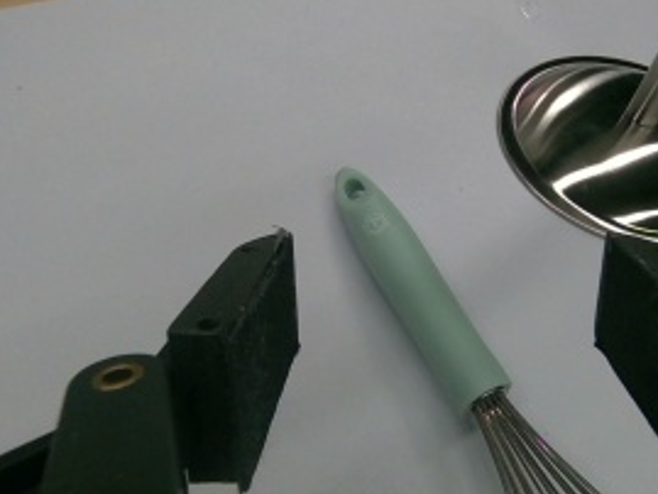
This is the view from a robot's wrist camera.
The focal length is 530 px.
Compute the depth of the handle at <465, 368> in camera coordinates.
approximately 7.3 inches

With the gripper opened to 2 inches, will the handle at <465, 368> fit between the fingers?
yes

